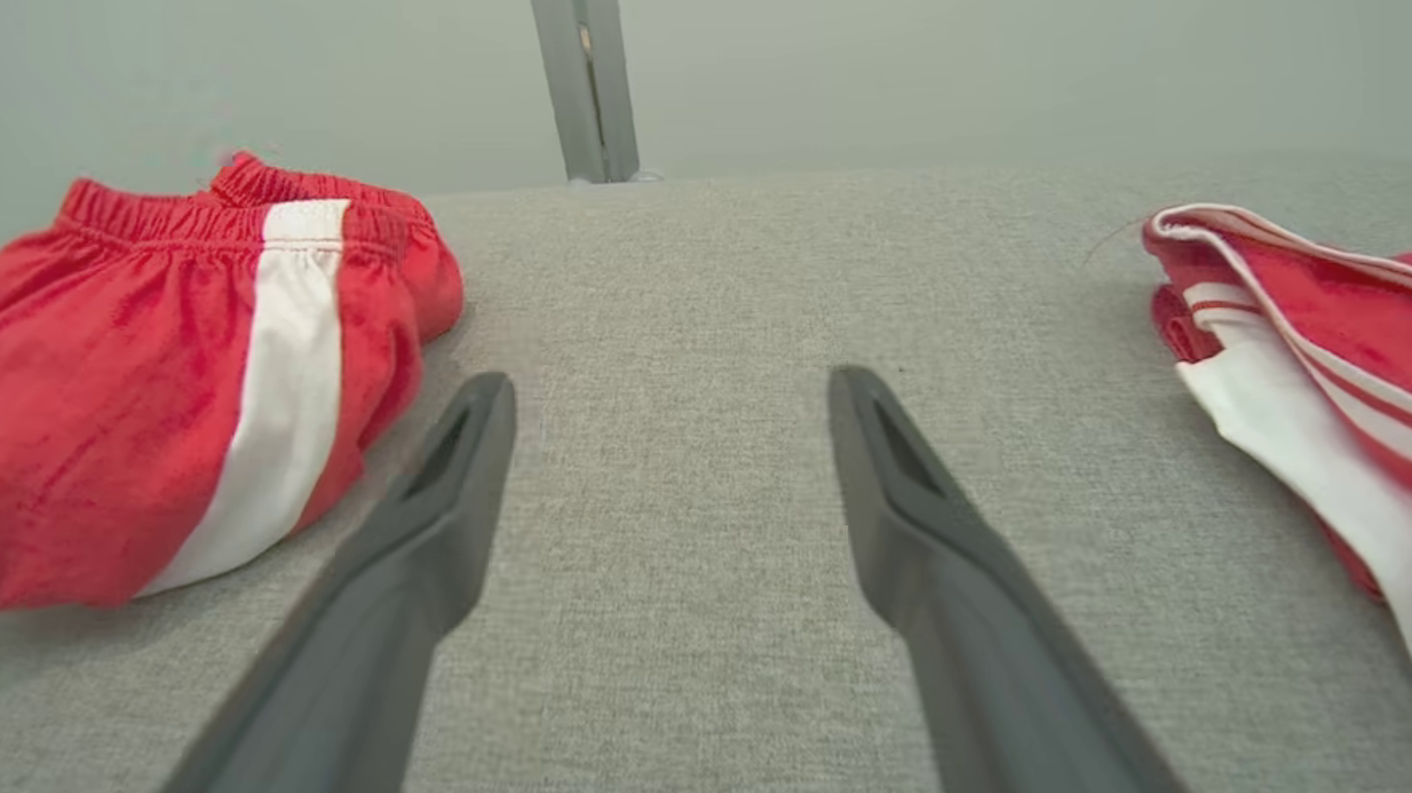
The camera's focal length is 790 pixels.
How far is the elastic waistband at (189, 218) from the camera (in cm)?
24.3
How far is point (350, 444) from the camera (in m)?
0.235
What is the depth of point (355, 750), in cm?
6.3
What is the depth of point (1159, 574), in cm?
19.9
